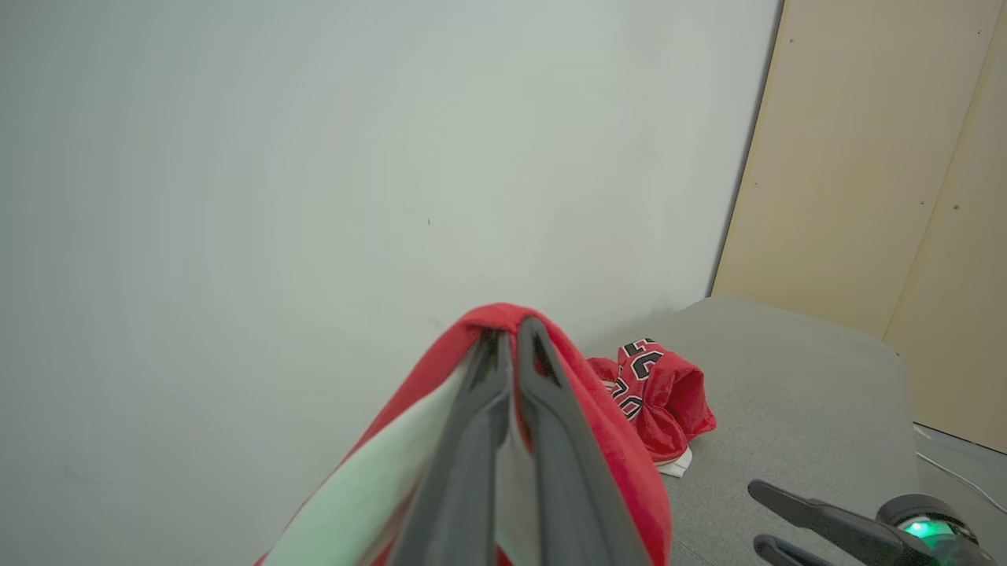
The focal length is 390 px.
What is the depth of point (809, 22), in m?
1.14
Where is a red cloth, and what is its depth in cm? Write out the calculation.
Pixel: (651, 380)
Edges: (629, 344), (691, 438)
Span in the image = sqrt((691 - 629)**2 + (438 - 344)**2) = 113 px
Actual span ~ 13.9 cm
Distance from the camera = focal length * actual span / span in the image = 390 * 13.9 / 113 = 48.0 cm
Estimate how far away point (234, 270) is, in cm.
40.6
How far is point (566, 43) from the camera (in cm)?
65.2
